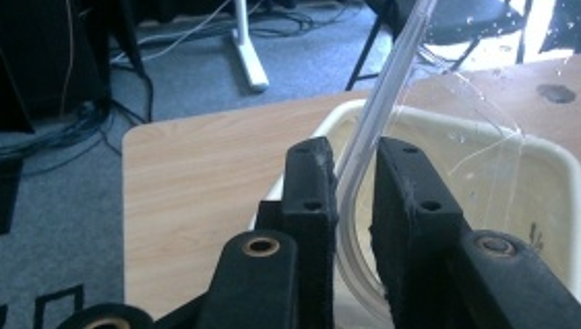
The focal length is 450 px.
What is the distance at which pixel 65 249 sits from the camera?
117.3 centimetres

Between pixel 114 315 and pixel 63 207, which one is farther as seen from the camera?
pixel 63 207

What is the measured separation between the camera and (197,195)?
0.453 m

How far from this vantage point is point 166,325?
0.214ft

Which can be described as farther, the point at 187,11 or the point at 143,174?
the point at 187,11

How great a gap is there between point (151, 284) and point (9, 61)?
1.143 metres

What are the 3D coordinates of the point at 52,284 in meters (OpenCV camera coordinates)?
(-0.566, 0.286, 1.093)

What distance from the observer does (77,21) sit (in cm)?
129.9

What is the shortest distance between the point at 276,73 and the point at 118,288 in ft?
3.445

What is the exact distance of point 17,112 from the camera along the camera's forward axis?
1256 mm

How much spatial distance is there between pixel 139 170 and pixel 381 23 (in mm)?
926

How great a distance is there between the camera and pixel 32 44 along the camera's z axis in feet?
4.081

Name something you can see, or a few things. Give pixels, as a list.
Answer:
- tub (559,187)

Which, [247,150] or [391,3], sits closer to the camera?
[247,150]

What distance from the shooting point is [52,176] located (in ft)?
4.530

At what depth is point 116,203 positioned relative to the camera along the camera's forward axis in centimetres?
129.1

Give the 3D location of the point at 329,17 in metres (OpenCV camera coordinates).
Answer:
(0.196, -0.722, 2.197)
